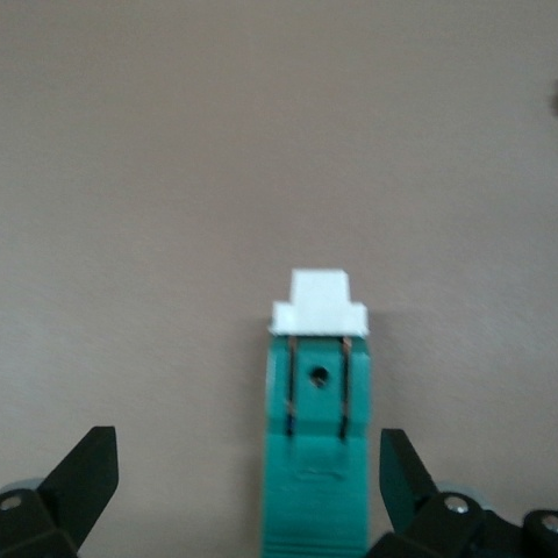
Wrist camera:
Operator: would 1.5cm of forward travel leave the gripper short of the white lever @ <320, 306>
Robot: yes
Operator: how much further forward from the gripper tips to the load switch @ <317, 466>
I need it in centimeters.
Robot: 1.8cm
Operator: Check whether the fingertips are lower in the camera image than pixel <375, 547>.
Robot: no
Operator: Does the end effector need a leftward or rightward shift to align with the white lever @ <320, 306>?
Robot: right
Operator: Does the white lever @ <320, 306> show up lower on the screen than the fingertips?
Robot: no
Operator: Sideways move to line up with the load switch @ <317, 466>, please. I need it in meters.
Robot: 0.027m right
